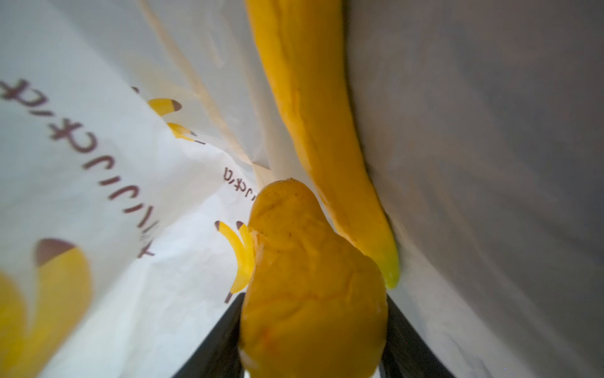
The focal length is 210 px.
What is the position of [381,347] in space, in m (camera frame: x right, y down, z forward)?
(0.024, 0.052, 0.071)

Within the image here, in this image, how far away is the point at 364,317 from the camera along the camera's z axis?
6.9 cm

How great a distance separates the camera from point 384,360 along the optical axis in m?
0.079

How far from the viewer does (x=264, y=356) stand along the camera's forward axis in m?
0.062

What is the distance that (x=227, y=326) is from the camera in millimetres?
71

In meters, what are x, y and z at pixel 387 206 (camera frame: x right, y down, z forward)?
(0.041, 0.012, 0.111)

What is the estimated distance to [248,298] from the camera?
0.231ft

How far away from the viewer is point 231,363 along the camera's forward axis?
75mm

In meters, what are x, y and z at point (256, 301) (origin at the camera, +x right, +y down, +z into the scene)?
(-0.017, 0.036, 0.068)

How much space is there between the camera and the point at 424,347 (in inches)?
2.51

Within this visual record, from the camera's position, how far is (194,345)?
0.641 ft

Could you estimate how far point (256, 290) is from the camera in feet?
0.232
